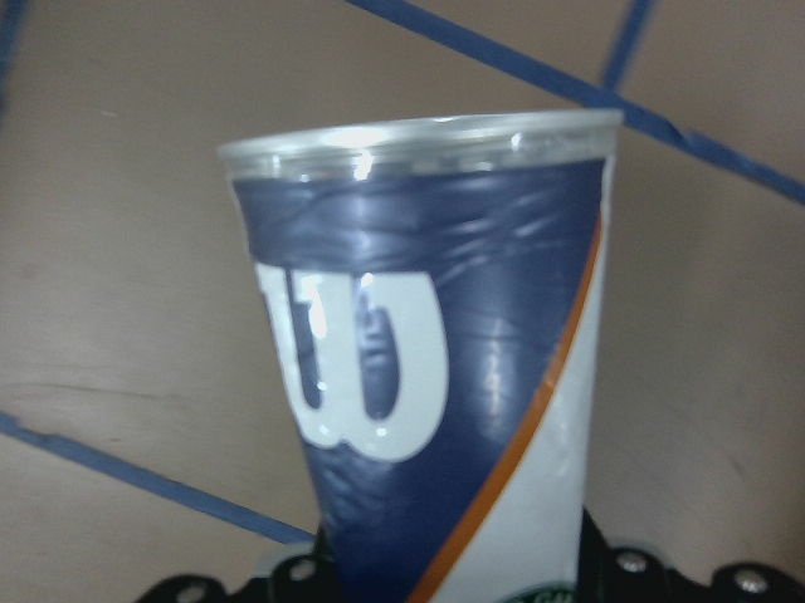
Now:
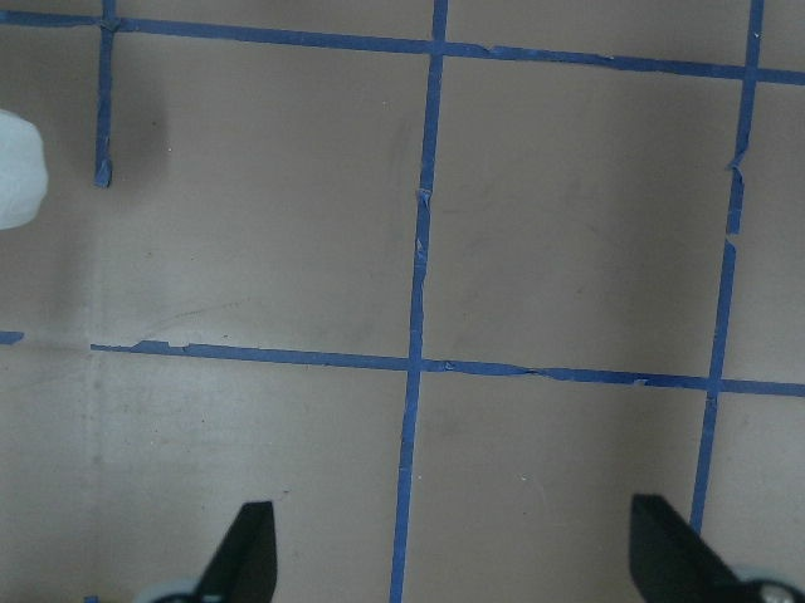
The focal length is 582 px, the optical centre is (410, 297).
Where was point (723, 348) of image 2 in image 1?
out of view
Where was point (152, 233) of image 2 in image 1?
[9, 232]
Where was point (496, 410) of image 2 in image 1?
out of view
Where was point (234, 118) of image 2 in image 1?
[200, 84]
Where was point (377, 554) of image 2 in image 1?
out of view
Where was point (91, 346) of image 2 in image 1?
out of view
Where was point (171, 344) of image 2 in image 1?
out of view
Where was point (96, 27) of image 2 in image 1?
out of view
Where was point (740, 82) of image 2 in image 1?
out of view
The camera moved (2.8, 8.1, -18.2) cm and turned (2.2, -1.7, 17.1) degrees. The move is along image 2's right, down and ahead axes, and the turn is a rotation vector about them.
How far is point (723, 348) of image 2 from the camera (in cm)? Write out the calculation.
Match in image 1: out of view, so can't triangulate
Depth by eye ~ 45.4 cm
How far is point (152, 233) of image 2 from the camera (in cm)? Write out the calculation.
Match in image 1: (9, 232)
Lens distortion: small
Without the rotation = (9, 232) rotated by (-2.2, 1.7, -17.1) degrees = (36, 371)
Parallax in y = 371 - 233 = 138 px
Pixels from centre = 371 - 297 = 74 px
Depth = (focal length * move down - pixels from centre * move ahead) / parallax = (582 * 8.1 - 74 * (-18.2)) / 138 = (4714.2 - (-1346.8)) / 138 = 6061 / 138 = 43.9 cm
